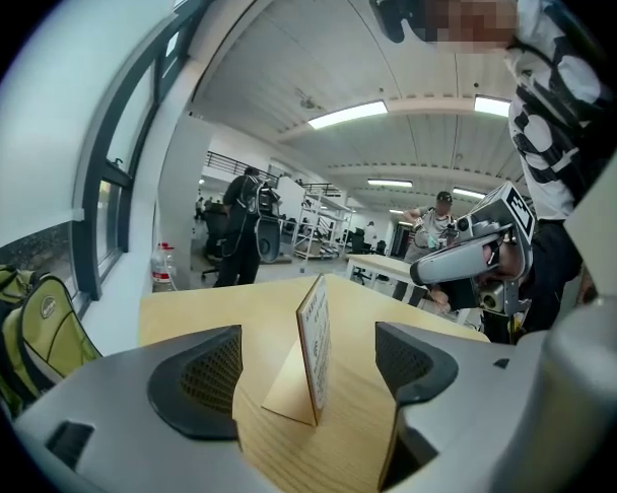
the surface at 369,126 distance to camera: 215.5 cm.
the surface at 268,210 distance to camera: 153.9 cm.
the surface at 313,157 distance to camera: 390.1 cm.
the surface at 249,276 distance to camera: 169.6 cm.
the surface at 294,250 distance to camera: 441.2 cm.
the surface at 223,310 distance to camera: 23.8 cm.
